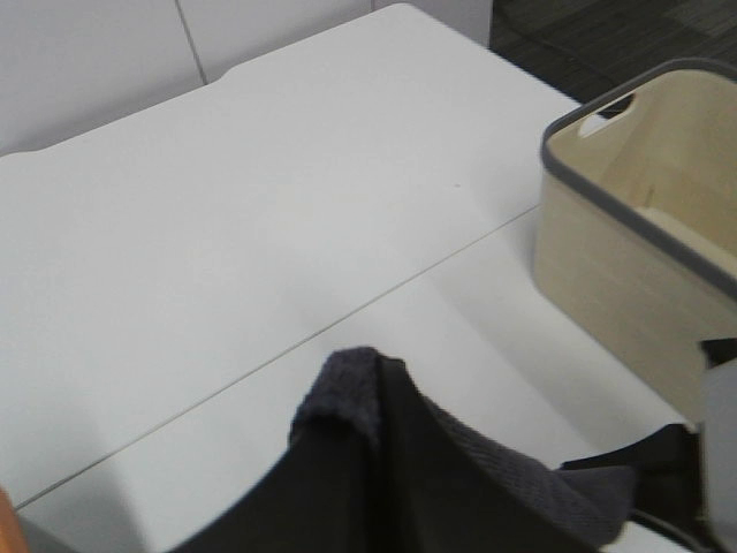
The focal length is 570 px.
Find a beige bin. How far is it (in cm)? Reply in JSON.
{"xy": [636, 252], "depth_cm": 49.8}
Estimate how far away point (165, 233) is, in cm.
79.5
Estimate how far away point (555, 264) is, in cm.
61.6
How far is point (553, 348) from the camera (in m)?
0.629
